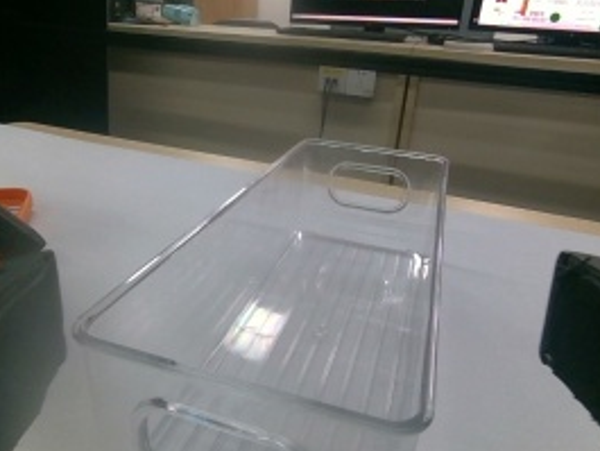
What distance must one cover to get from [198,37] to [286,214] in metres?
1.032

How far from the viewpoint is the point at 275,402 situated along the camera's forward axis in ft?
0.387

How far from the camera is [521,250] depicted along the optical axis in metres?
0.385

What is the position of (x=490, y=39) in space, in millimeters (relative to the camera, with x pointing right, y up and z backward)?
(614, 604, -1664)

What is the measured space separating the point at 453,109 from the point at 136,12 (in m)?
1.401

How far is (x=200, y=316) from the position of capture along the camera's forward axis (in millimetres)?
221

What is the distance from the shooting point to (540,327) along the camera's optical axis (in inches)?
11.44

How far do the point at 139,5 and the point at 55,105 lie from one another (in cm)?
84.5

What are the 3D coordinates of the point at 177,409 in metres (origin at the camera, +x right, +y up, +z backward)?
(-0.033, -0.049, -0.129)

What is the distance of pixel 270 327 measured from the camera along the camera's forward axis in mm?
266

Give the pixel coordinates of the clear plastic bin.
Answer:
(288, 302)

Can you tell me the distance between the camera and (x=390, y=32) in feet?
5.694

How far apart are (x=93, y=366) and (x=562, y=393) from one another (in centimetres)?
21.3

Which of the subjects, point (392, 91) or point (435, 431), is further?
point (392, 91)

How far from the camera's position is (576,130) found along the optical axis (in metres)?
1.402

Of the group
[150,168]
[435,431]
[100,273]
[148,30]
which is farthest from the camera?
[148,30]

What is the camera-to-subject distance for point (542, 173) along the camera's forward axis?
1.472 meters

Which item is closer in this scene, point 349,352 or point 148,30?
point 349,352
